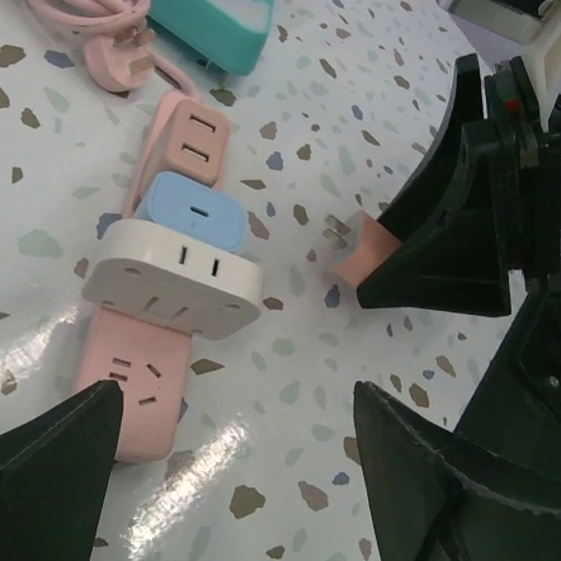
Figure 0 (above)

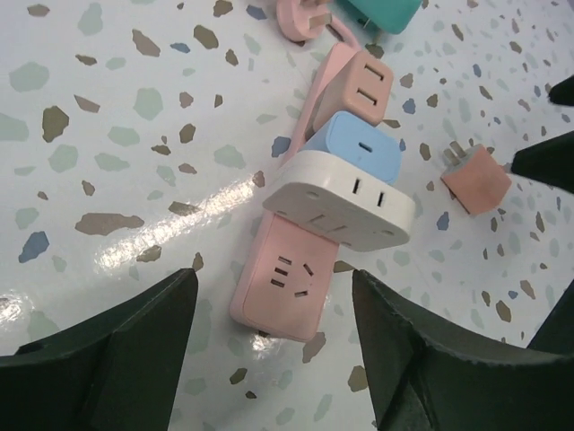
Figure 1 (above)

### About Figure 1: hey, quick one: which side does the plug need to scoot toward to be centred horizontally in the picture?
left

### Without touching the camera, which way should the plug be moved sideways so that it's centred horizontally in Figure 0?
right

